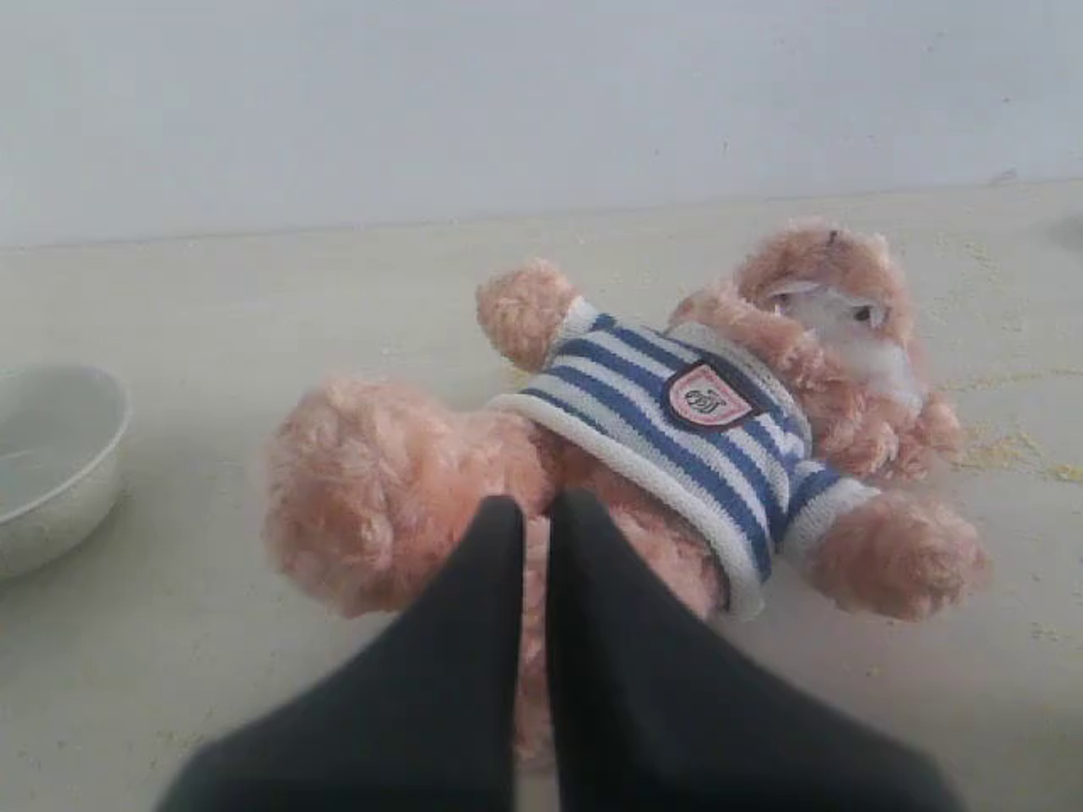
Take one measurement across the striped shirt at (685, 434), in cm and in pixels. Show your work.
Real span ≈ 13.1 cm
Opposite edges: (561, 326), (814, 547)
Span in pixels = √((814 - 561)² + (547 - 326)²) = 336 px
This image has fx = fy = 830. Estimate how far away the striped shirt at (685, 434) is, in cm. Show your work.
Depth = focal length · real span / span in pixels = 830 · 13.1 / 336 = 32.4 cm
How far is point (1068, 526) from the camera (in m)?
0.36
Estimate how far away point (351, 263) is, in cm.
64.9
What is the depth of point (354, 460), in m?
0.23
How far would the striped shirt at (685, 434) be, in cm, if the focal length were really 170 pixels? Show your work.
Depth = focal length · real span / span in pixels = 170 · 13.1 / 336 = 6.6 cm
